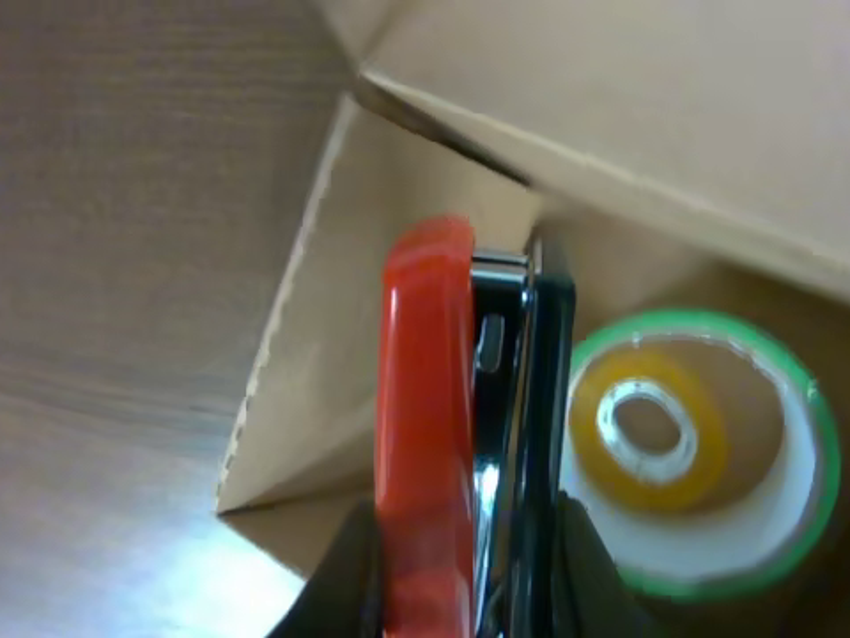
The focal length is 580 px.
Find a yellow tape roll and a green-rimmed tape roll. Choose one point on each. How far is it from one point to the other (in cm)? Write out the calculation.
Yellow tape roll: pixel (636, 369), depth ≈ 20.8 cm
Green-rimmed tape roll: pixel (714, 555), depth ≈ 18.4 cm
Gap across the image ≈ 6.1 cm
Depth gap = 20.8 - 18.4 = 2.4 cm
Total distance = sqrt(gap across the image^2 + depth gap^2) = sqrt(6.1^2 + 2.4^2) = 6.6 cm
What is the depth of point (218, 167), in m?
0.29
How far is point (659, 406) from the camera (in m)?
0.23
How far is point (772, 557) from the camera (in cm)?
16.8
